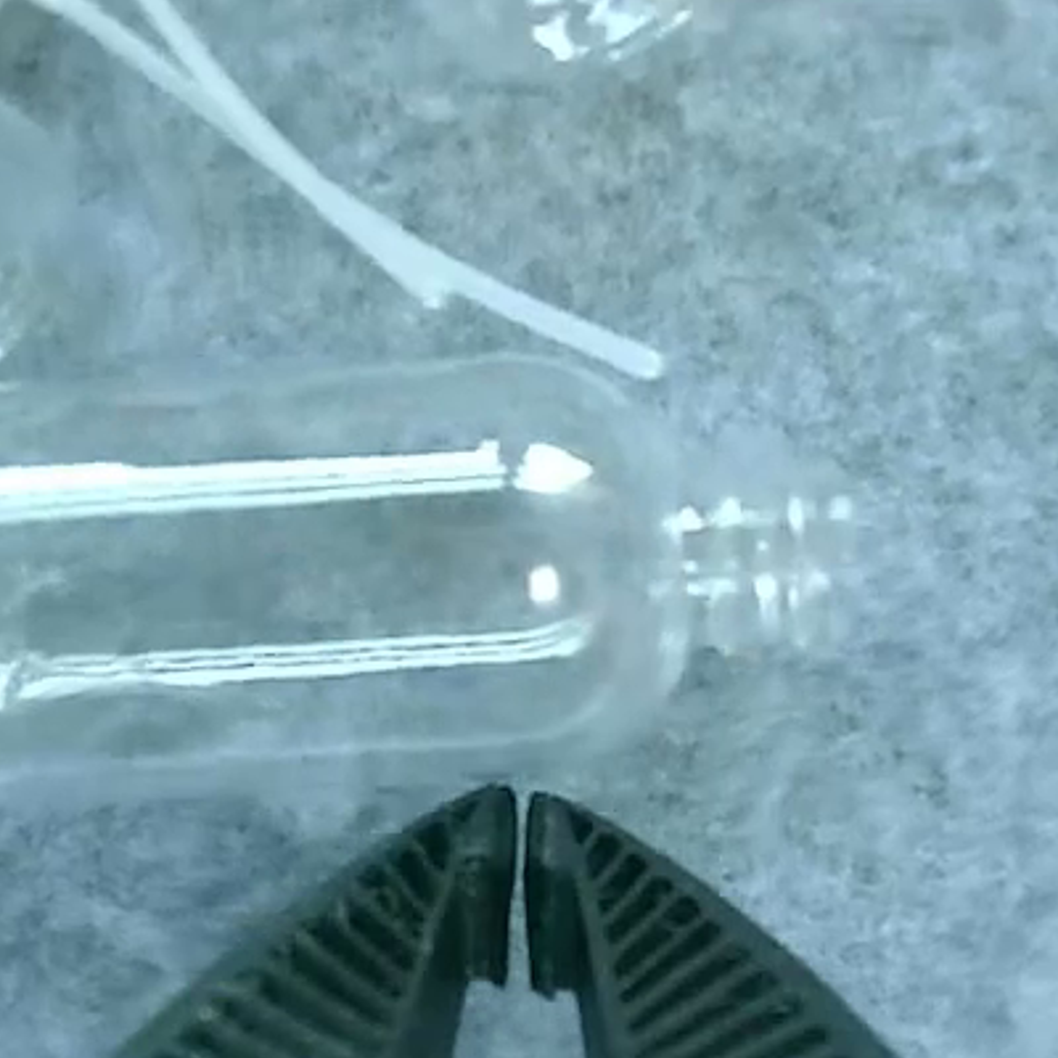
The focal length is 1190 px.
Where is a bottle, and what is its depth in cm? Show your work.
Position in the image: (456, 562)
Endpoints: (282, 371), (290, 757)
Apparent size = √((290 - 282)² + (757 - 371)²) = 386 px
Actual size ≈ 4.6 cm
Distance from the camera = focal length × actual size / apparent size = 1190 × 4.6 / 386 = 14.2 cm
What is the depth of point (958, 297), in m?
0.141
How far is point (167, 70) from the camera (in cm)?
14.9
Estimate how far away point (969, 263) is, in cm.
14.1
